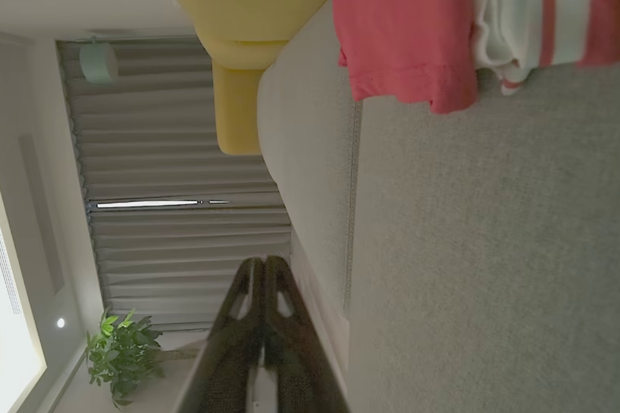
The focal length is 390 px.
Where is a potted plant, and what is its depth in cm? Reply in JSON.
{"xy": [122, 355], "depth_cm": 333.3}
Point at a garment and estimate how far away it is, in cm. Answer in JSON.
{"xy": [425, 10], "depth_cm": 14.7}
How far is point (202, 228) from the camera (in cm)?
396.0
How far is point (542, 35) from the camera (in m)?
0.114
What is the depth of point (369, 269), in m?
0.339
